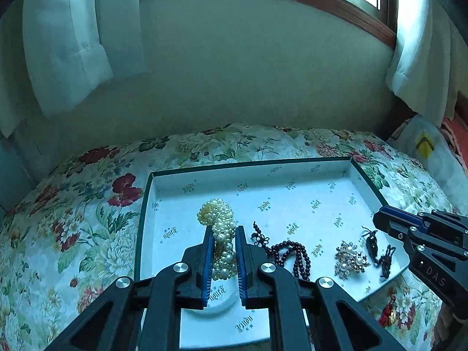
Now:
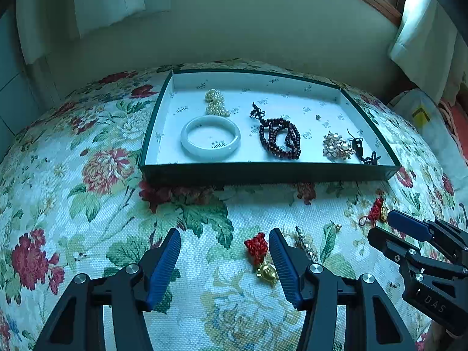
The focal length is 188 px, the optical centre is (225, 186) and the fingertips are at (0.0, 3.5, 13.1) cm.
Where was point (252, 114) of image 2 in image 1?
[254, 241]
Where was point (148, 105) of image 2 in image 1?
[131, 222]
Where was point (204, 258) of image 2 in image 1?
out of view
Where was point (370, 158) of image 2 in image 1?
[385, 257]
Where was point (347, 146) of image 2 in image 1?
[362, 259]
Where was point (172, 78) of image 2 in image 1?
[153, 182]
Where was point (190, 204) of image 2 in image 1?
out of view
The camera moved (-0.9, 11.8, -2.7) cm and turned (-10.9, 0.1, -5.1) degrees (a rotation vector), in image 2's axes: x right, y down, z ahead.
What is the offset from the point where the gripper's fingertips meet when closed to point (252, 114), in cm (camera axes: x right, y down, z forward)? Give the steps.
Match in image 1: (254, 241)
Lens distortion: small
Corrected for the turn = (254, 241) rotated by (10.9, -0.1, 5.1) degrees = (249, 206)
Disparity in y = 206 - 114 = 92 px
Pixels from centre = 206 - 186 = 20 px
Depth = (focal length × move down - pixels from centre × move ahead) / disparity = (188 × 11.8 - 20 × (-2.7)) / 92 = (2218.4 - (-54)) / 92 = 2272.4 / 92 = 24.7 cm
Right of the camera ≈ 3.9 cm
Down from the camera ≈ -10.0 cm
Offset = (right, down, depth) - fingertips = (3.9, -10.0, 24.7) - (0.0, 3.5, 13.1) = (3.9, -13.5, 11.6) cm
Between the fingers? no
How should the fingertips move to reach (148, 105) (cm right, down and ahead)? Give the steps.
Match in image 1: (131, 222)
Lens distortion: too large to triangulate
Estimated depth ≈ 25.6 cm
Right of the camera ≈ -11.9 cm
Down from the camera ≈ -12.5 cm
Offset = (right, down, depth) - fingertips = (-11.9, -12.5, 25.6) - (0.0, 3.5, 13.1) = (-11.9, -16.0, 12.5) cm
Between the fingers? no
